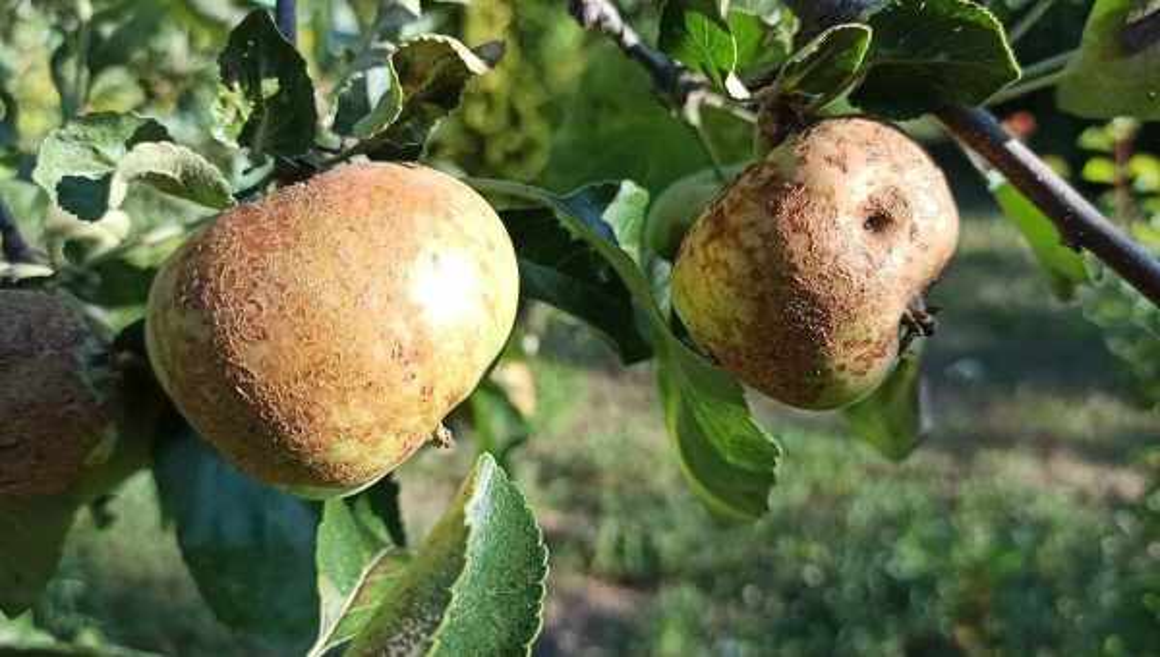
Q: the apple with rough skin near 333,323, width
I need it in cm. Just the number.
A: 6.7
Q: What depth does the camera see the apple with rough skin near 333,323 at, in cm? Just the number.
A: 38.7
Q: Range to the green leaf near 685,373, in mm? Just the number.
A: 460
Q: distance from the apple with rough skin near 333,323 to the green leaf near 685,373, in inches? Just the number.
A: 3.9
